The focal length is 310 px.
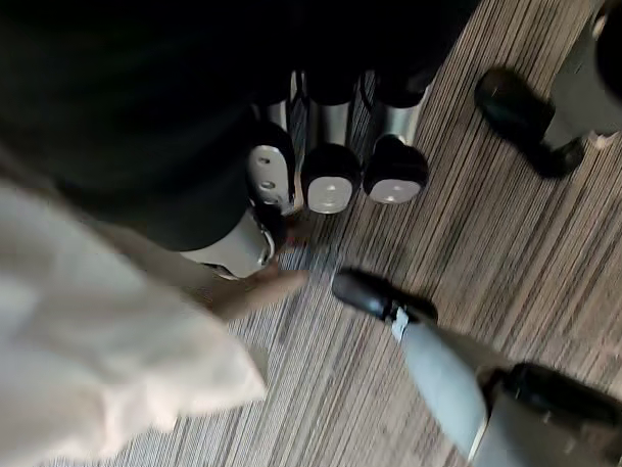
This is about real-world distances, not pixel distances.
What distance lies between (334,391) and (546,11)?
0.814 meters

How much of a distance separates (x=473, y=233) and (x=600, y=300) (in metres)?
0.283

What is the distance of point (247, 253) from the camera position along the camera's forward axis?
6.91 inches

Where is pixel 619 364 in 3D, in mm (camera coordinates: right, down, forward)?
(629, 267, 619)

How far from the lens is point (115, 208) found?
4.28 inches

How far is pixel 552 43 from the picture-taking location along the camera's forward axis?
1.798ft

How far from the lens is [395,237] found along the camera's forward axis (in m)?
0.611

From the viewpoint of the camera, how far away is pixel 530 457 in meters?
0.170

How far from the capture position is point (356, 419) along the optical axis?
67.5 centimetres

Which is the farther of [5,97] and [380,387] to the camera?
[380,387]

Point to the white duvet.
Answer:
(87, 370)

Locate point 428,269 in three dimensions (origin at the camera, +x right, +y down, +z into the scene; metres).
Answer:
(0.235, 0.072, 0.621)

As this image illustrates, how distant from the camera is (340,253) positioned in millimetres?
625

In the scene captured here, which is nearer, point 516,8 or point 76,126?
point 76,126

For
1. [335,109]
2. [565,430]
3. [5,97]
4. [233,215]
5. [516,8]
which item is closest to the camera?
[5,97]

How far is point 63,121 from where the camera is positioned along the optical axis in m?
0.081

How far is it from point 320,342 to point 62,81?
644mm

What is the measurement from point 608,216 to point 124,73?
78.4 centimetres
